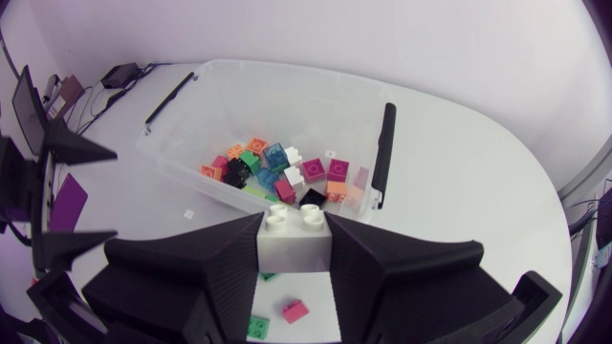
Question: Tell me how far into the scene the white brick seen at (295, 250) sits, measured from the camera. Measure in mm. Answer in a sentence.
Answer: The white brick seen at (295, 250) is at a depth of 90 mm.

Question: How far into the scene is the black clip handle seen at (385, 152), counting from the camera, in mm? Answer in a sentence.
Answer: The z-distance from the camera to the black clip handle seen at (385, 152) is 177 mm.

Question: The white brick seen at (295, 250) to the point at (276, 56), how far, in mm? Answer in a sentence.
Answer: distance from the white brick seen at (295, 250) to the point at (276, 56) is roughly 592 mm

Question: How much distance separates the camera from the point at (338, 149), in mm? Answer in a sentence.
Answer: The point at (338, 149) has a depth from the camera of 341 mm.

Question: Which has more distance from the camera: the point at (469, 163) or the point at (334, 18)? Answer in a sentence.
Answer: Between the point at (334, 18) and the point at (469, 163), the one lying at greater depth is the point at (334, 18).

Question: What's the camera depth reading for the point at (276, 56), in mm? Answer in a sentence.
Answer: From where the picture was taken, the point at (276, 56) is about 572 mm away.

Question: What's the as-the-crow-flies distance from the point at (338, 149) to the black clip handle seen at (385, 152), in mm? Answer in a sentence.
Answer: Going straight from the point at (338, 149) to the black clip handle seen at (385, 152) covers 165 mm.

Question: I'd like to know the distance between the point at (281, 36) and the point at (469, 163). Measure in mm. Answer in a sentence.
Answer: The straight-line distance between the point at (281, 36) and the point at (469, 163) is 553 mm.

